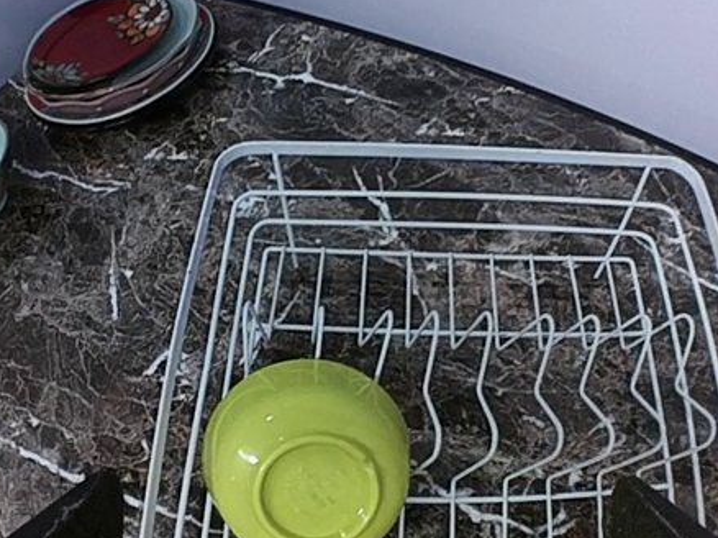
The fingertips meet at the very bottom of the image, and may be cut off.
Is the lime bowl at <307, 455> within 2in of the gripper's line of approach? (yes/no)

no

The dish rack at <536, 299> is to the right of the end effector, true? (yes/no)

yes

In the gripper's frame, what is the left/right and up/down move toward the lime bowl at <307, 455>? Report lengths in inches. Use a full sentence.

Aligning the claw with the lime bowl at <307, 455> in gripper coordinates takes 1.0in left and 4.1in down.

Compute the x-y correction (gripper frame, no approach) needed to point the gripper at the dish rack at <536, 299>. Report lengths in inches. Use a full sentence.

Aligning the claw with the dish rack at <536, 299> in gripper coordinates takes 5.0in right and 5.1in down.

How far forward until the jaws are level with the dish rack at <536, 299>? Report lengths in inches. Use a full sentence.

The forward offset of the dish rack at <536, 299> from the gripper's fingertips along the approach axis is 10.9in.

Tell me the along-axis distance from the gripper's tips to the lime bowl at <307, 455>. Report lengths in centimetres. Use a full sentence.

The approach depth from the fingertips to the lime bowl at <307, 455> is about 10.8cm.

